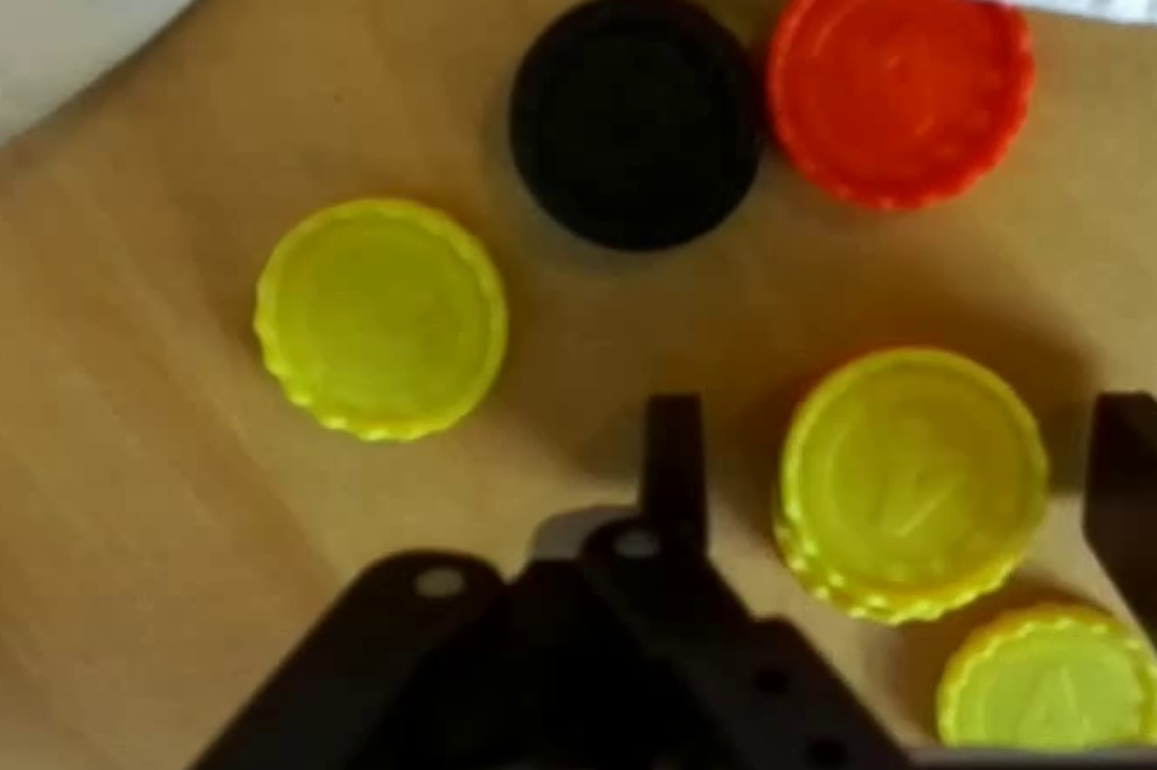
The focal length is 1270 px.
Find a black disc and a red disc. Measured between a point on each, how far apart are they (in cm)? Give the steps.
Black disc: pixel (638, 123), depth ≈ 15.4 cm
Red disc: pixel (903, 90), depth ≈ 15.3 cm
Gap across the image ≈ 3.2 cm
Depth gap = 15.4 − 15.3 = 0.1 cm
Total distance = √(gap across the image² + depth gap²) = √(3.2² + 0.1²) = 3.2 cm
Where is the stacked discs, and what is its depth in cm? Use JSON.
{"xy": [913, 485], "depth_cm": 15.4}
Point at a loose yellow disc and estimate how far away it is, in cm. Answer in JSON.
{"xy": [1057, 682], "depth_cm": 17.6}
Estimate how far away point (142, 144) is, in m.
0.16
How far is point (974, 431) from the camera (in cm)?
15.4
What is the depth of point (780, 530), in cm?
15.8
